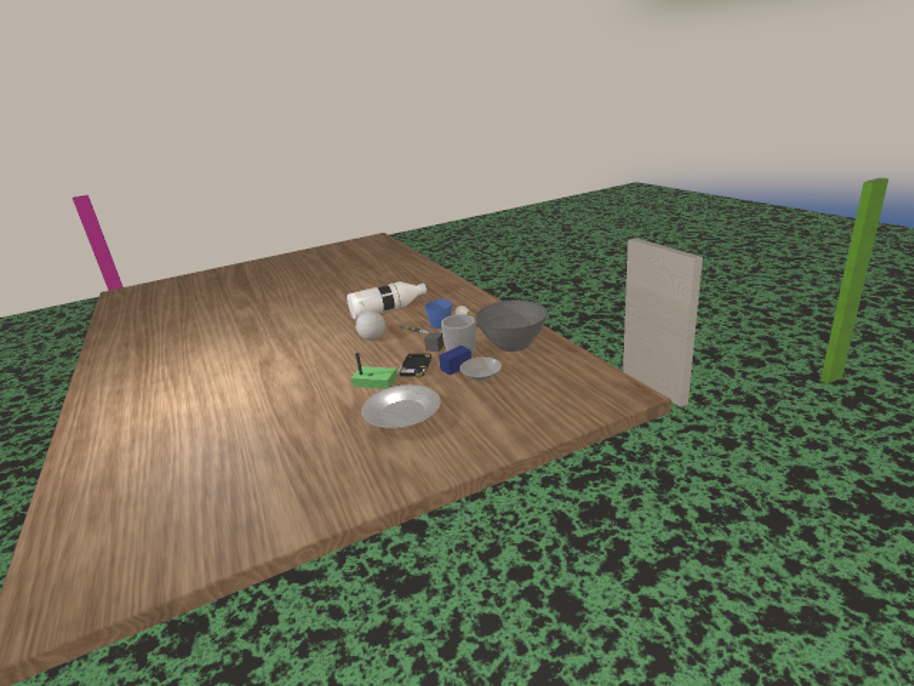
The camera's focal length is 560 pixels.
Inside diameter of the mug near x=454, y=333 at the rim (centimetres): 6.5 cm
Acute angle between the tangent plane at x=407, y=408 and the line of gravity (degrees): 90°
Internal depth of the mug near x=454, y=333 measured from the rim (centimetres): 7.0 cm
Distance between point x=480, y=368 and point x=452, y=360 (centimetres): 6.3 cm
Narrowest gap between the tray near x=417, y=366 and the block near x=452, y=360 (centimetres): 3.1 cm
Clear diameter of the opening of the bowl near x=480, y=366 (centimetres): 8.2 cm
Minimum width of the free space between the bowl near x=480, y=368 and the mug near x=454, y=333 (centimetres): 4.9 cm
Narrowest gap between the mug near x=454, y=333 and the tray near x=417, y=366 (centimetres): 3.5 cm
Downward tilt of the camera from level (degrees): 26°
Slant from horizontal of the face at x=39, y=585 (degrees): 0°
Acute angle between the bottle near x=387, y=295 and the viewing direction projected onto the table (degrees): 68°
